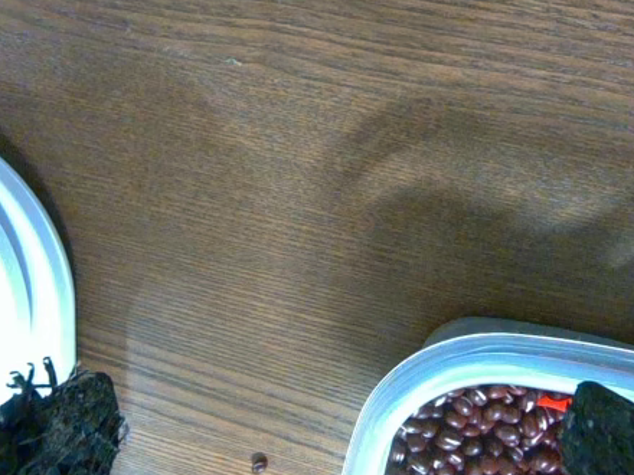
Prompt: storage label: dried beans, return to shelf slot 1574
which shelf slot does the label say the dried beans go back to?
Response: slot 1574

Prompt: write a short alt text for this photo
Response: a pale container of dark beans on a wooden table, seen from above between two dark gripper tips.

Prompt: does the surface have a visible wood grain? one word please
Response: yes

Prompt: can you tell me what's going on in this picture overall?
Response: it's a close view looking down at a brown wooden surface, with a pale container full of dark, shiny beans at the lower right and another pale, curved-rimmed item cut off at the left edge. something small and red is sitting among the beans, and one loose bean-like piece lies on the wood. dark gripper tips poke in at the bottom corners.

Prompt: Tell me the distance from the viewpoint to the beans at (496, 433). Use metres.
Response: About 0.153 meters

Prompt: Farther one, the tub at (496, 350) or pixel (52, 206)?
Response: Pixel (52, 206)

